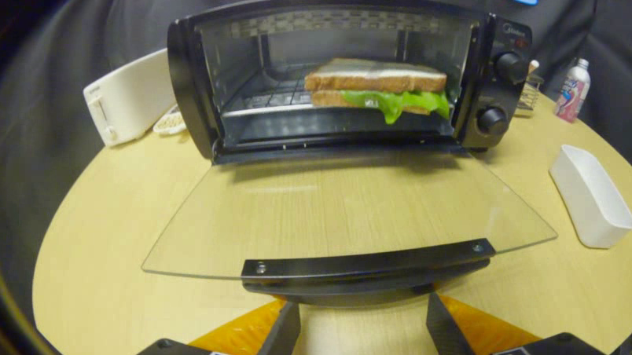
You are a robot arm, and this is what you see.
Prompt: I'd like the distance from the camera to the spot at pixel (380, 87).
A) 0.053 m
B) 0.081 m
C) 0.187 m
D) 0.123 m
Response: C)

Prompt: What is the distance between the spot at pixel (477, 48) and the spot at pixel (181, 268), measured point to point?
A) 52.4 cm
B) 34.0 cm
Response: B)

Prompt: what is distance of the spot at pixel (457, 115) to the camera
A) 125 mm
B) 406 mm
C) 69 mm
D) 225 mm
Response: D)

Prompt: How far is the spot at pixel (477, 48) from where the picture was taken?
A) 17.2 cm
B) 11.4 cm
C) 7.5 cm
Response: A)

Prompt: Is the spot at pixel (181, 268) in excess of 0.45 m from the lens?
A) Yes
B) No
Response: B)

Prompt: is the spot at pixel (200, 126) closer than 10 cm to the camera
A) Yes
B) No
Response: B)

